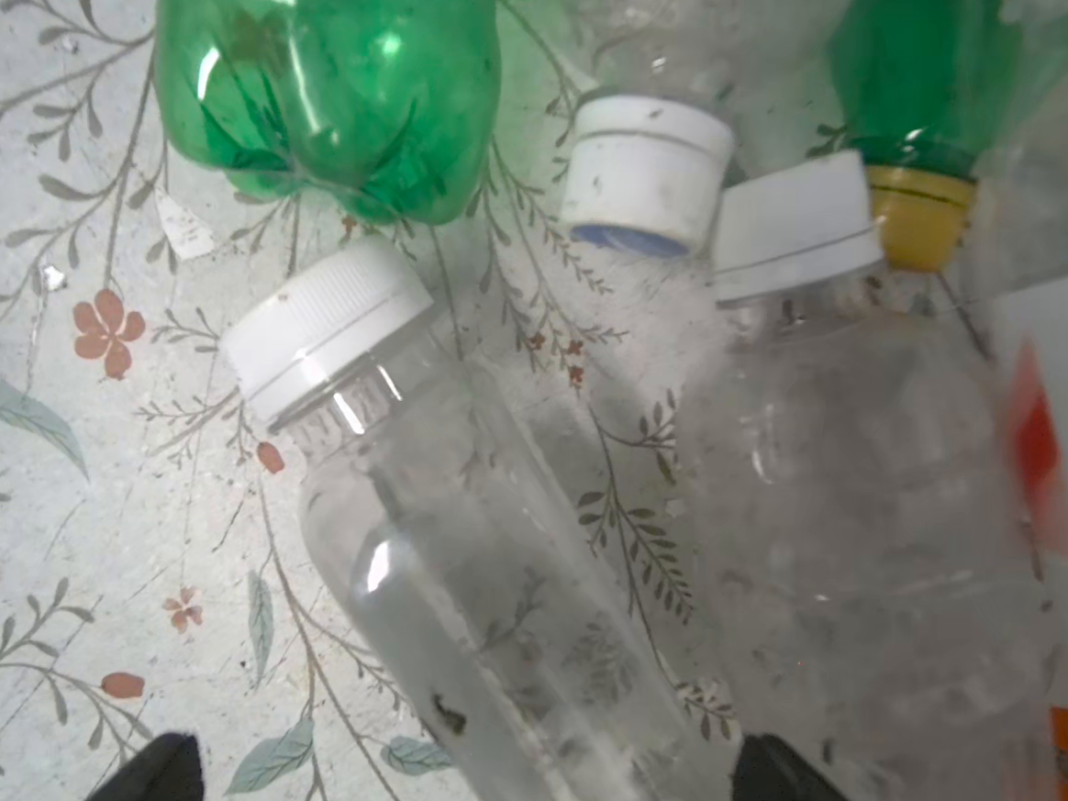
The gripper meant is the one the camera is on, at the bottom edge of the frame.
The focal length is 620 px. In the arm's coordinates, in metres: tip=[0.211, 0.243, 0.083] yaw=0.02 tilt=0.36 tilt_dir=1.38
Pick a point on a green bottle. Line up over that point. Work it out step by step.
Green bottle: at (927, 53)
Going straight down, the gripper lands at: (458, 720)
Offset right in the image ≈ 0.099 m
Offset up in the image ≈ 0.117 m
Image right, in the arm's axes = (cos(yaw), sin(yaw)) = (cos(0.02), sin(0.02)) = (1.000, 0.020)
Image up, in the arm's axes = (-sin(yaw), cos(yaw)) = (-0.020, 1.000)
Move = offset right * image right + offset up * image up = 0.099 * (1.000, 0.020) + 0.117 * (-0.020, 1.000) = (0.097, 0.119) m
Goal = tip + move = (0.211, 0.243) + (0.097, 0.119) = (0.308, 0.362) m
Length of the move = sqrt(0.097^2 + 0.119^2) = 0.154 m
Lined up before the move (within 0.02 m)? 0.154 >= 0.02, so no
